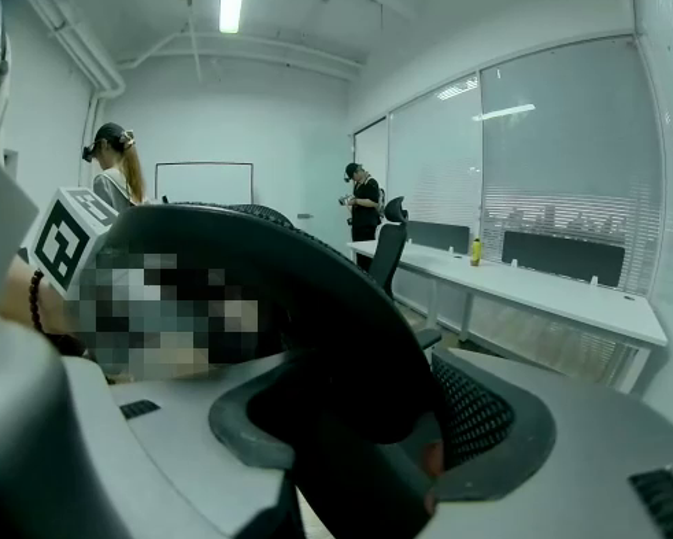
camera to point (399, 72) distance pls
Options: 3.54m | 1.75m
1.75m
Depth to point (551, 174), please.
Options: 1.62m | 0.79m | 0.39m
0.79m
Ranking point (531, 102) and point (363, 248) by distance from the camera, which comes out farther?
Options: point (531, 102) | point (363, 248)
point (363, 248)
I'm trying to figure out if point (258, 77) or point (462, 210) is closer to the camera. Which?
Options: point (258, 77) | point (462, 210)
point (462, 210)
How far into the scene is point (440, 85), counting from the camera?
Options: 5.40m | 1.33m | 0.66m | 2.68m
1.33m
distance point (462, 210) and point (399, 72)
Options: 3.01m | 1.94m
1.94m
